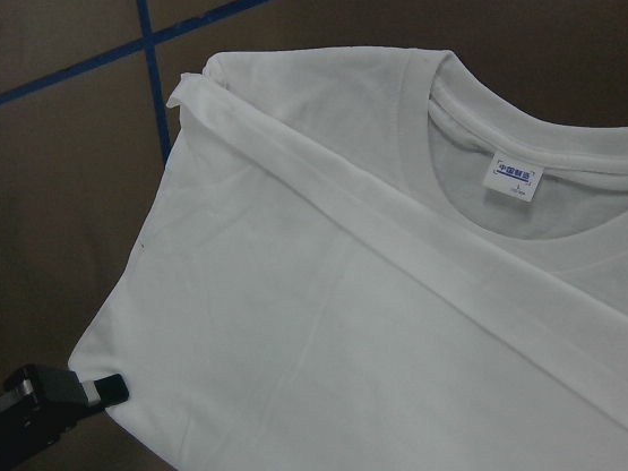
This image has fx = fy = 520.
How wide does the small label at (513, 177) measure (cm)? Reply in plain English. In reality, the small label at (513, 177) is 2.9 centimetres wide.
